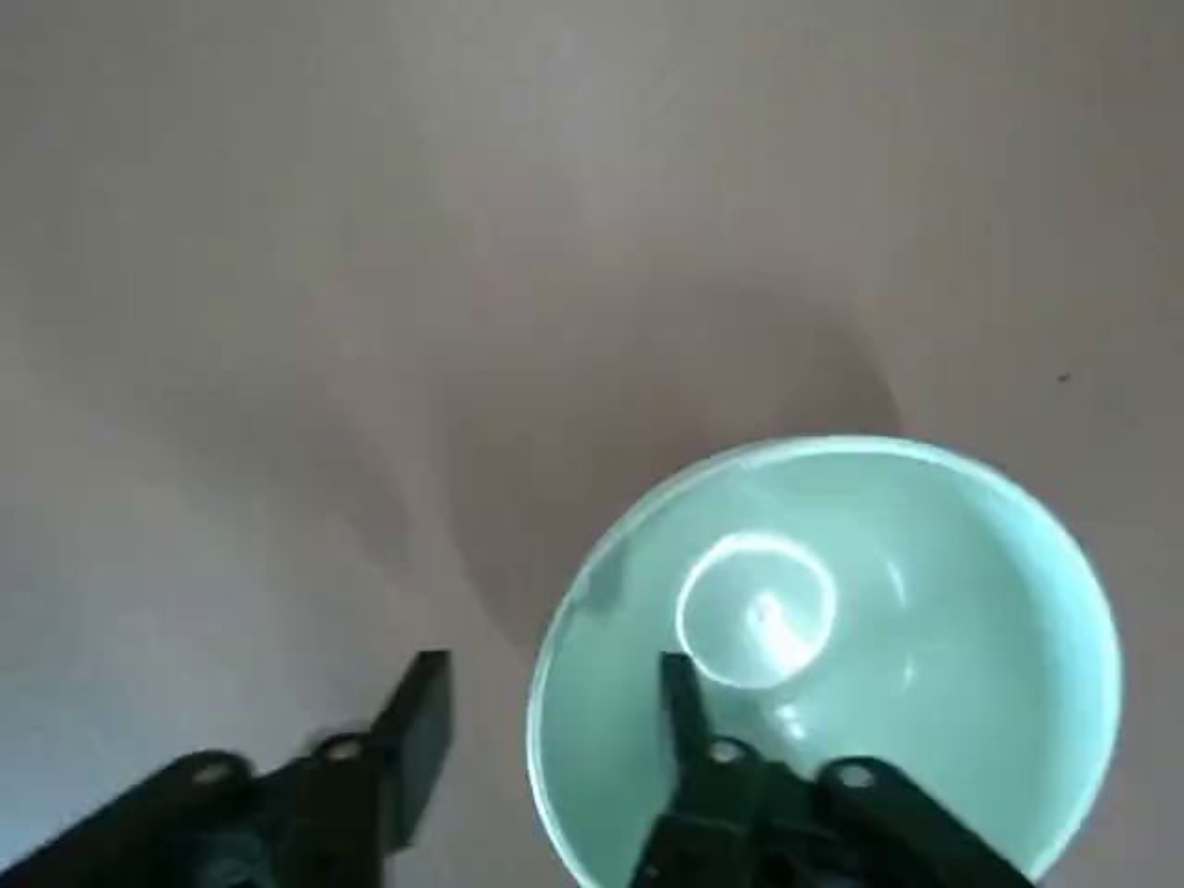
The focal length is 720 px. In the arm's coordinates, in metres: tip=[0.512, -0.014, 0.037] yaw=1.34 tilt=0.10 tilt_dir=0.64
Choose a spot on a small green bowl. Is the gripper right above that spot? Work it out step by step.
Small green bowl: at (887, 609)
Spot straight below the gripper: (557, 686)
Gap right in the image: about 0.082 m
Gap up in the image: about 0.008 m
Image right, in the arm's axes = (cos(yaw), sin(yaw)) = (cos(1.34), sin(1.34)) = (0.229, 0.973)
Image up, in the arm's axes = (-sin(yaw), cos(yaw)) = (-0.973, 0.229)
Move = gap right * image right + gap up * image up = 0.082 * (0.229, 0.973) + 0.008 * (-0.973, 0.229) = (0.011, 0.082) m
Goal = tip + move = (0.512, -0.014) + (0.011, 0.082) = (0.523, 0.068) m
Distance to move = sqrt(0.011^2 + 0.082^2) = 0.083 m
Lined up (within 0.02 m)? 0.083 >= 0.02, so no
